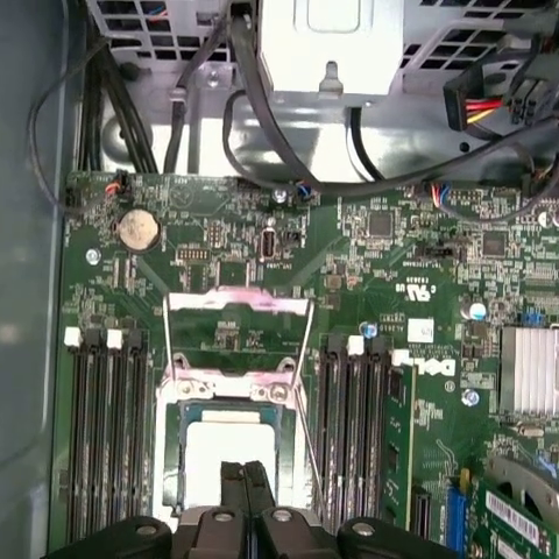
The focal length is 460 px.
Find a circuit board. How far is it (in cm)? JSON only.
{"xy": [388, 274], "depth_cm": 23.4}
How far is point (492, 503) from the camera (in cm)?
19.8
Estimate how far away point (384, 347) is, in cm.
23.2
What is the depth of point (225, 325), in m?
0.235
